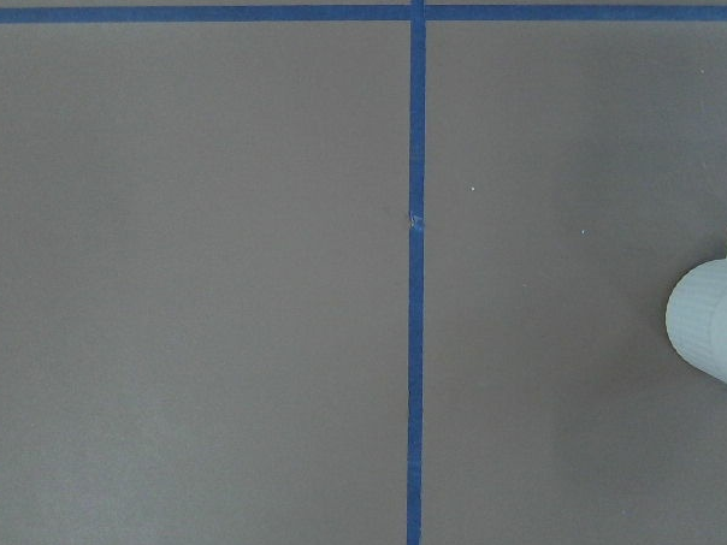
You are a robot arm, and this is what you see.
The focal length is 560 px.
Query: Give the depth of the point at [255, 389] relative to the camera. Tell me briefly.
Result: The distance between the lens and the point at [255, 389] is 0.384 meters.
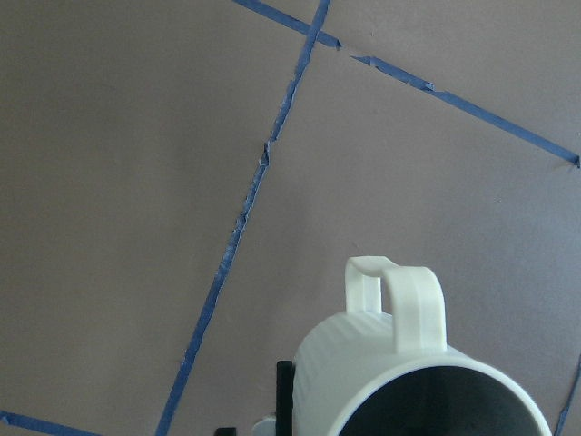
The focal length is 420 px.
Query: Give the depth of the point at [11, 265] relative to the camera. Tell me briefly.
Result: The distance between the lens and the point at [11, 265] is 0.338 meters.
